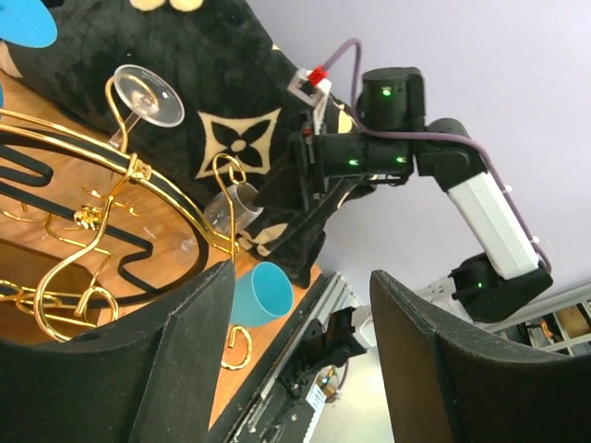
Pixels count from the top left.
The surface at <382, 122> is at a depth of 418 mm.
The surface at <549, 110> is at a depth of 711 mm.
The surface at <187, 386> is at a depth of 90 mm.
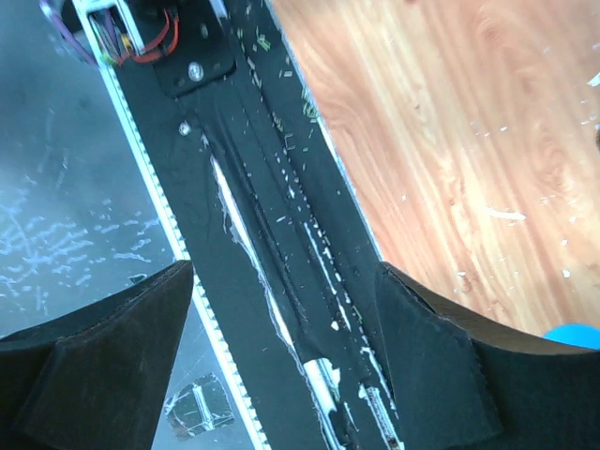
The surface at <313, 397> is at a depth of 319 mm.
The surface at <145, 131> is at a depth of 331 mm.
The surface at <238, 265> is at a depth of 324 mm.
